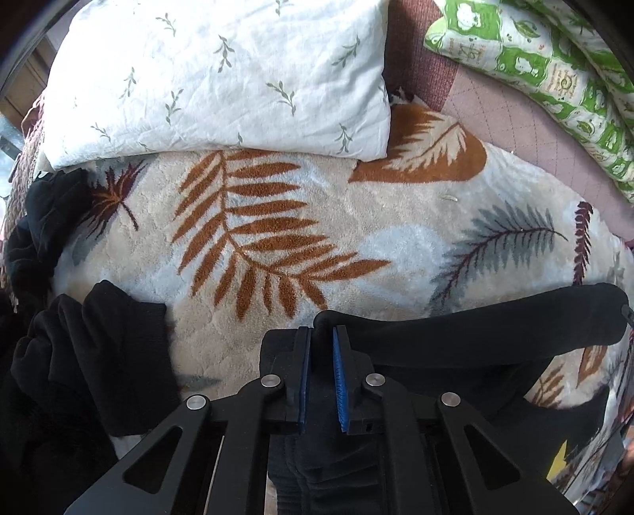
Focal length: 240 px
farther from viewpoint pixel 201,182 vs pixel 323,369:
pixel 201,182
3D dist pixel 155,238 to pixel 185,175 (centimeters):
5.8
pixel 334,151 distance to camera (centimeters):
16.8
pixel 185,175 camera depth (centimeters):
17.3
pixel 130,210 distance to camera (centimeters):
16.9
